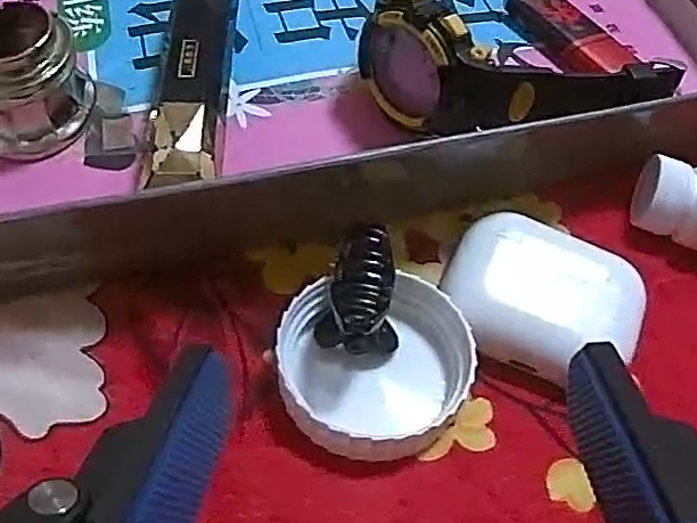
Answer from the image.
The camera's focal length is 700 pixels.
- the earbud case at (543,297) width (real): 2.3 in
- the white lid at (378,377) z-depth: 7.0 in
